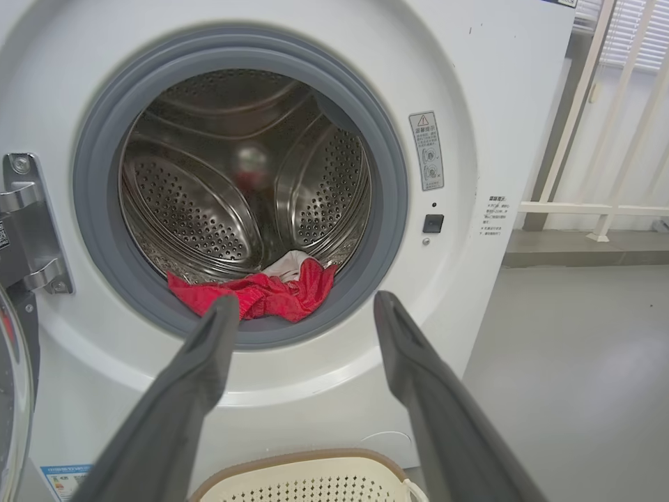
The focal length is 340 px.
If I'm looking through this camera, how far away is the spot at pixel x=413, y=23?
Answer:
0.306 m
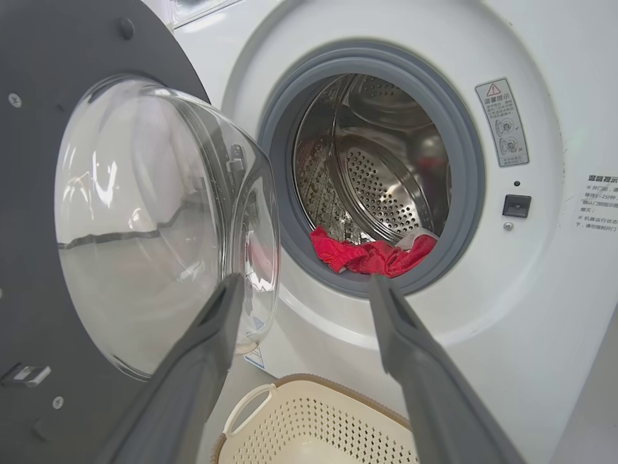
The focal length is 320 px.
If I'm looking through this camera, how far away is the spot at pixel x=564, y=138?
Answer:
0.275 m
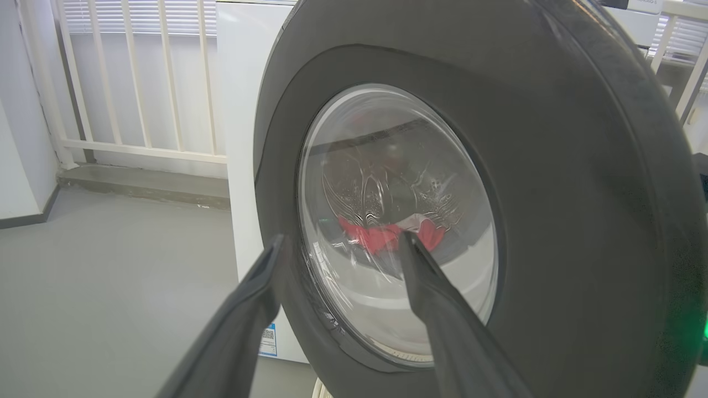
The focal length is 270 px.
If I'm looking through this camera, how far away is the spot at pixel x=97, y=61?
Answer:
1.248 m
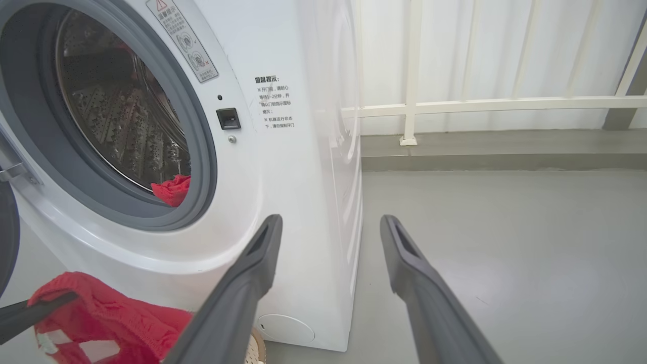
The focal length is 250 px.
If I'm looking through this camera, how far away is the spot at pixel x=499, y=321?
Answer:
0.513 m
